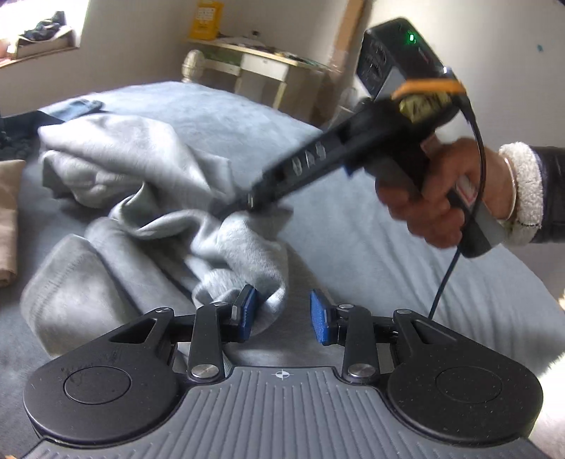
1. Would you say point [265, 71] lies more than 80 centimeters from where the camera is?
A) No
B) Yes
B)
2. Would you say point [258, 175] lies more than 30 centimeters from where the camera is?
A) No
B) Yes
B)
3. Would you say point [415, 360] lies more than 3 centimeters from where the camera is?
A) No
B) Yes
B)
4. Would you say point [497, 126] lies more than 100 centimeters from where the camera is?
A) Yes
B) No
A)
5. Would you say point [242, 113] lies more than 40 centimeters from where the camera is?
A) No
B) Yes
B)
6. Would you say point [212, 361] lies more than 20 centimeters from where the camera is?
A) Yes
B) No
B)
